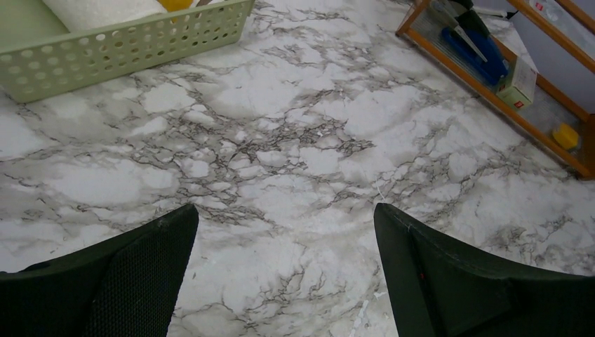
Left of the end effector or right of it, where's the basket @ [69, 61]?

Left

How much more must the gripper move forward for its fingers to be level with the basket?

About 19.0 centimetres

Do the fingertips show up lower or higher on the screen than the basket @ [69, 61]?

Lower

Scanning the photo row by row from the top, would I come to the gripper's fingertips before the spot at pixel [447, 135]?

No

